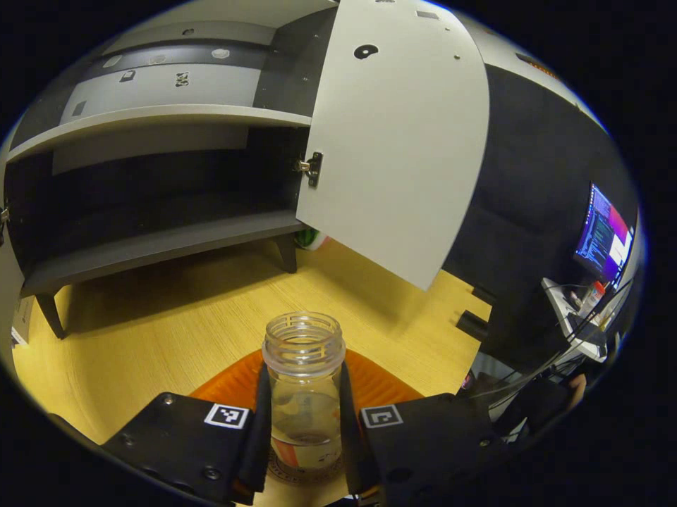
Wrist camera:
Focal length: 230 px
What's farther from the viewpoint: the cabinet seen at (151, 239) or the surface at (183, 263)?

The surface at (183, 263).

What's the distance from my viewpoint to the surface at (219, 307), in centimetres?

Around 29.5 cm.

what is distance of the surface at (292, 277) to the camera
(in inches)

Around 15.9 in.

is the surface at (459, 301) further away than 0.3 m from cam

Yep.

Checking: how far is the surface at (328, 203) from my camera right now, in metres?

Around 0.291 m.

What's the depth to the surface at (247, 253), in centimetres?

Around 43.9 cm.

